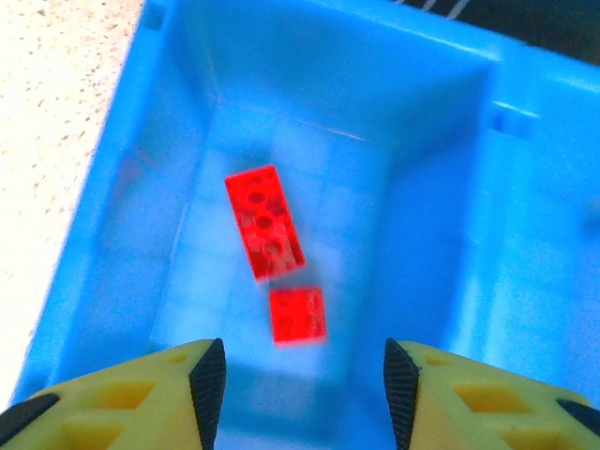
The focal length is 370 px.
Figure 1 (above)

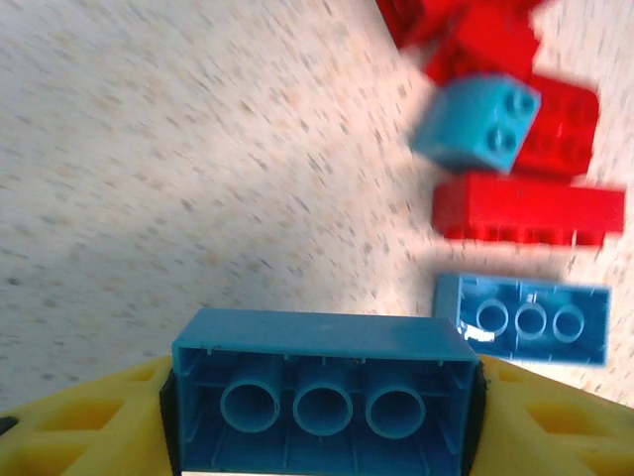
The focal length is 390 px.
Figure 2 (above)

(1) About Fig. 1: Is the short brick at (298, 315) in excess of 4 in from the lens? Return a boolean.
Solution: True
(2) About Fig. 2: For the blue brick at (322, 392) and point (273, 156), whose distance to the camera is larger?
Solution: Point (273, 156).
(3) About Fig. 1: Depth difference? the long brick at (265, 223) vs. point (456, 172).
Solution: 2.2 in.
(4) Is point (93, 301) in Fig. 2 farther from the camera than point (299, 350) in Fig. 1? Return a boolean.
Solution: False
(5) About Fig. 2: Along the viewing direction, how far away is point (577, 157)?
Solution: 6.1 in.
